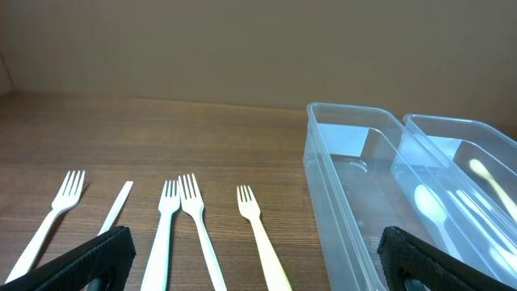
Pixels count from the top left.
Facing the lens head-on, would the white plastic fork @ 65,201 be off to your left or right?
right
To slide the container @ 381,181 toward the centre of the photo, which side of it should I push, left or right?
right
If the gripper needs to reach the white plastic fork @ 65,201, does it go right or left from the camera's viewpoint?
left
